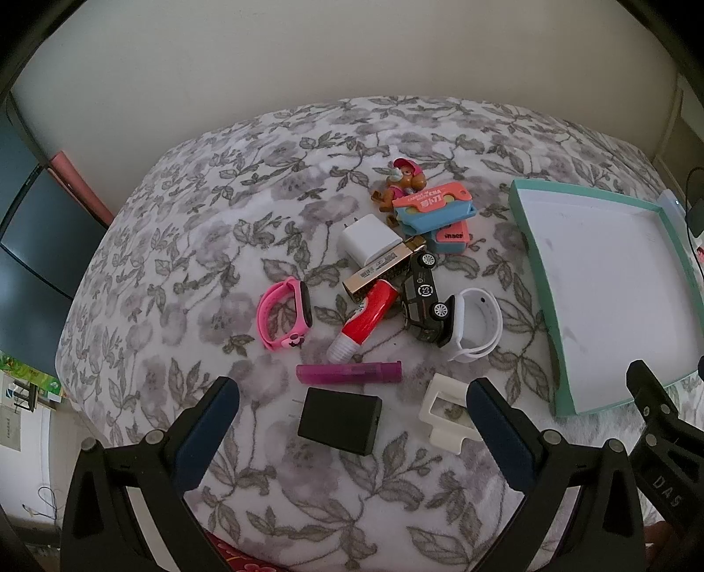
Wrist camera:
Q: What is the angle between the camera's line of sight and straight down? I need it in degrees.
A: Approximately 31 deg.
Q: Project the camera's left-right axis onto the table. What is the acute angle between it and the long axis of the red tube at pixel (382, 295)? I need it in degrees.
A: Approximately 52 deg.
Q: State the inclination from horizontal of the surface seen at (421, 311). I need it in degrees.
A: Approximately 12 deg.
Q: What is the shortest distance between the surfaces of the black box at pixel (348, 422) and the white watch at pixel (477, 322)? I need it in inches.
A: Approximately 2 inches.
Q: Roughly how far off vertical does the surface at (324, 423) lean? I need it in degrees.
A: Approximately 85 deg.
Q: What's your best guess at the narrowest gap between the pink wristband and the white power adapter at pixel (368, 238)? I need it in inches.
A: Approximately 2 inches.
